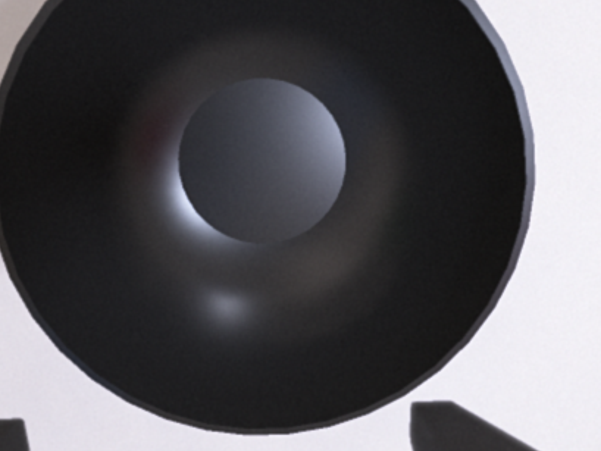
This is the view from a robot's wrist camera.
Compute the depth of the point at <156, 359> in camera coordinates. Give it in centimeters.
24 centimetres

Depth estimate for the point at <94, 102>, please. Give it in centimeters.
23 centimetres

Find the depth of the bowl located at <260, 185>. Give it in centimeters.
27 centimetres

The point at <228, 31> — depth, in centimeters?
24 centimetres

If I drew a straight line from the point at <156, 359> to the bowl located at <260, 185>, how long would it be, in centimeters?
9 centimetres

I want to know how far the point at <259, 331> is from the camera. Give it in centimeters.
26 centimetres

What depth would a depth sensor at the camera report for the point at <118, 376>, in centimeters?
22 centimetres

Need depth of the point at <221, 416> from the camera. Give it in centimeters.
23 centimetres

